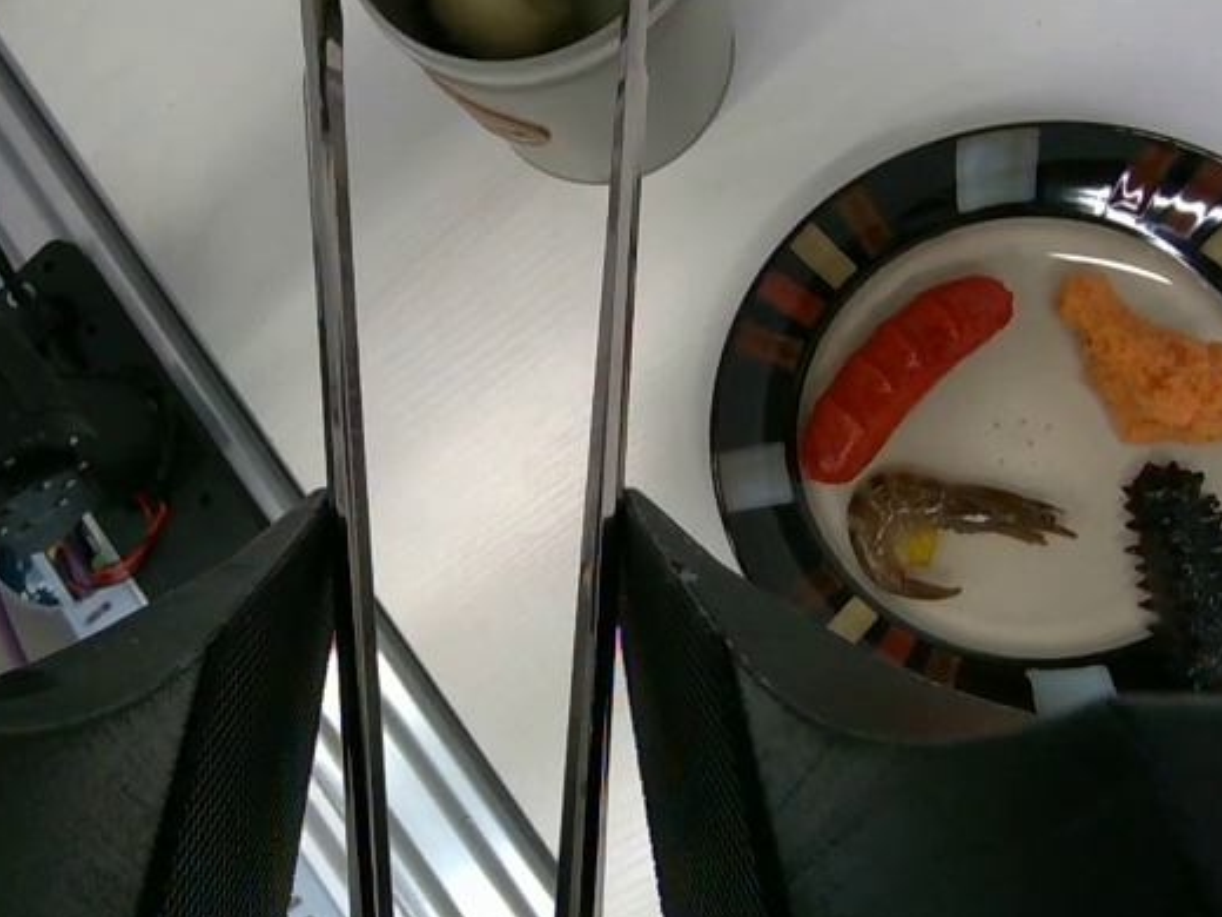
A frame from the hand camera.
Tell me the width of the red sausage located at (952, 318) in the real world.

2.7 centimetres

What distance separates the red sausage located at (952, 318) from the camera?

32.1 centimetres

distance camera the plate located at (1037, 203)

32.8 centimetres

